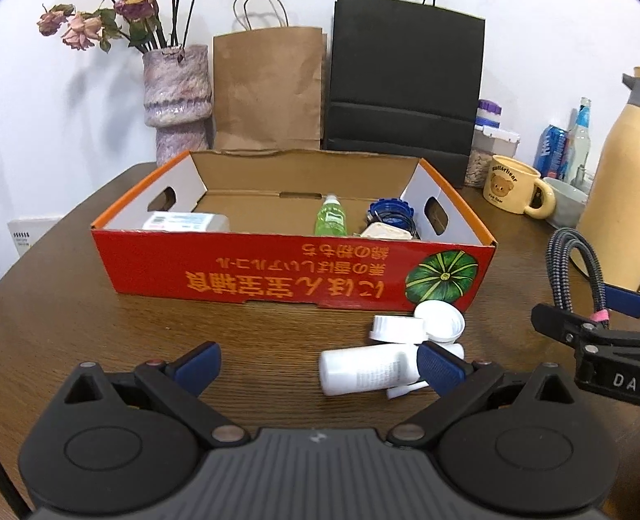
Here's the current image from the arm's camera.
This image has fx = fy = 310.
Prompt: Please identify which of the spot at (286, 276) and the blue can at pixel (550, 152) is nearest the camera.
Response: The closer one is the spot at (286, 276).

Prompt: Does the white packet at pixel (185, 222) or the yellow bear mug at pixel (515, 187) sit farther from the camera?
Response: I think the yellow bear mug.

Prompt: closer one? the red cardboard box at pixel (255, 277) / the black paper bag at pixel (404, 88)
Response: That would be the red cardboard box.

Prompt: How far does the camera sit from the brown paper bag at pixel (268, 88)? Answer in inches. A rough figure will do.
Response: I'd say 19 inches.

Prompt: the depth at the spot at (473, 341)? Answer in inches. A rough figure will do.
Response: About 9 inches.

